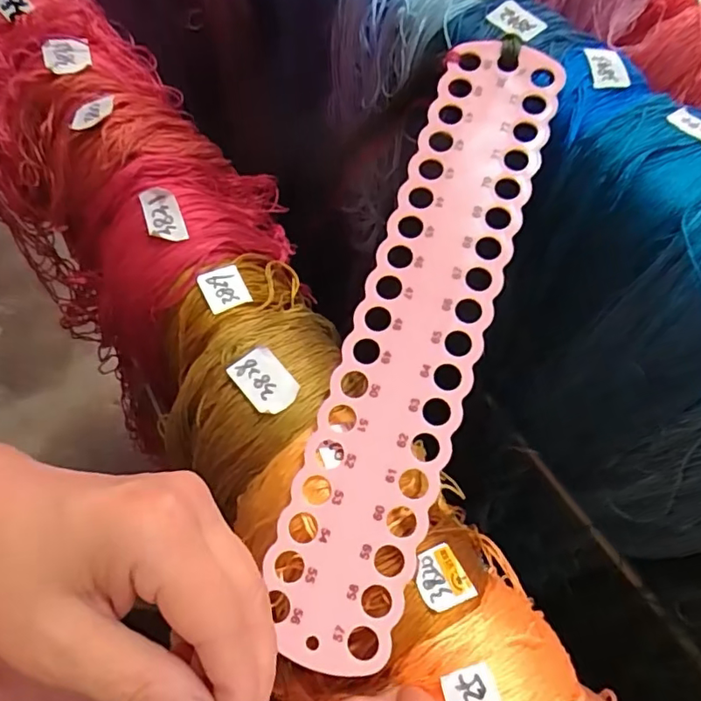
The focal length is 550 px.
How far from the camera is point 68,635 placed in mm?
149

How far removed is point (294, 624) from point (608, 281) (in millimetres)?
207

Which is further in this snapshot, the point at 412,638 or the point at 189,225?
the point at 189,225

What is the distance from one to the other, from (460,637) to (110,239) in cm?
24.6

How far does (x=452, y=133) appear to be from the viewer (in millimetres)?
262

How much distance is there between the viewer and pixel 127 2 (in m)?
0.43

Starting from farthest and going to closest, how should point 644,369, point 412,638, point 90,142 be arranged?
point 90,142 → point 644,369 → point 412,638

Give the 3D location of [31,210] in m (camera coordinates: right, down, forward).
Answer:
(-0.211, -0.093, 0.362)

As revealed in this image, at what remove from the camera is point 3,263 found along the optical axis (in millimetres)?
1483

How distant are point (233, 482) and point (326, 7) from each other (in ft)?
1.01

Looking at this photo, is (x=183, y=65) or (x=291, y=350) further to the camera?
(x=183, y=65)

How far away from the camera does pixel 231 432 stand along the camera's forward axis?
24.5 centimetres

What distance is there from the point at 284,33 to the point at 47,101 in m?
0.19

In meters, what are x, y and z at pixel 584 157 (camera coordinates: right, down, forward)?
(0.108, -0.089, 0.252)

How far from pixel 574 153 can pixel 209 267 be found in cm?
18.4

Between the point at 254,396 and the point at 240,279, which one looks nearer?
the point at 254,396

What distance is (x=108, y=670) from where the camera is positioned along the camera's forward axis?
0.15m

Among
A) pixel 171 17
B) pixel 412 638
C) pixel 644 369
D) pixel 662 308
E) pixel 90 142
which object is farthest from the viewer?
pixel 171 17

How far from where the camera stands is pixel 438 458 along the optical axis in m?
0.23

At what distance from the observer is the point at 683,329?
0.24 meters

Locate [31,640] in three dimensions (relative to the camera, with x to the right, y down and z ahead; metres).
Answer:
(-0.086, 0.079, 0.148)

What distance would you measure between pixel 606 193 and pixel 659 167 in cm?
2.4

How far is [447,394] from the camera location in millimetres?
232
